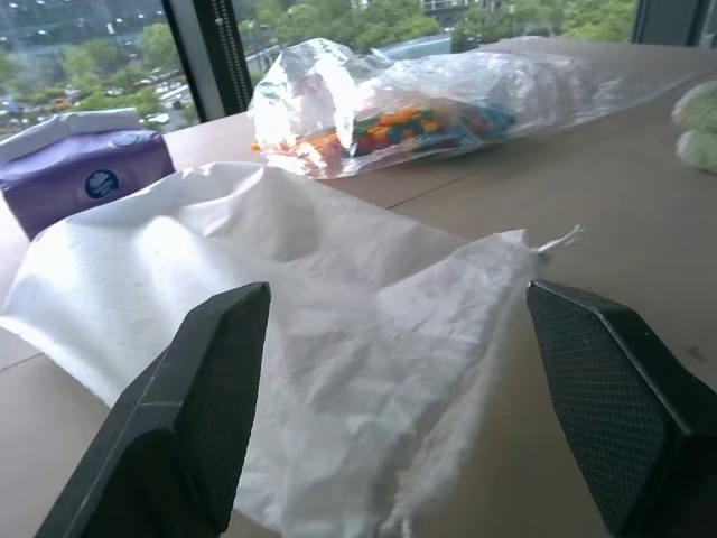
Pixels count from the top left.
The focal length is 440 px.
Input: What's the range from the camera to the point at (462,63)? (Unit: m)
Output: about 0.469 meters
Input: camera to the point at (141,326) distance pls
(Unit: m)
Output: about 0.187 meters
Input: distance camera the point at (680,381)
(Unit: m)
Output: about 0.062 meters
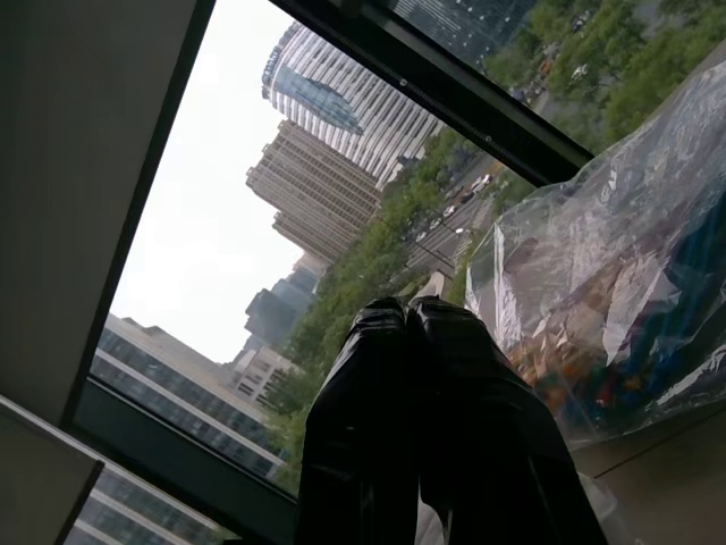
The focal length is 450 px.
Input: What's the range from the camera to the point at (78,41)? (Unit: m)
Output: about 0.816 meters
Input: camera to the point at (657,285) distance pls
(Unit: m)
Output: about 0.260 meters
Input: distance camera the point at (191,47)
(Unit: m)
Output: about 0.837 meters
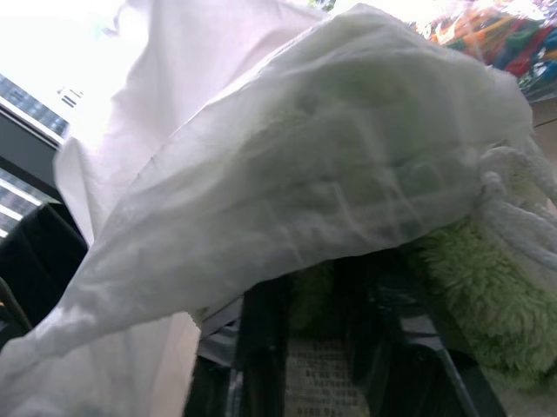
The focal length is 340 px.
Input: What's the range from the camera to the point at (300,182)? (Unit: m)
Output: about 0.062 meters
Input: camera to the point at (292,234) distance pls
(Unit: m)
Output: about 0.063 meters
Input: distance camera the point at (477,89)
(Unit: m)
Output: about 0.073 meters
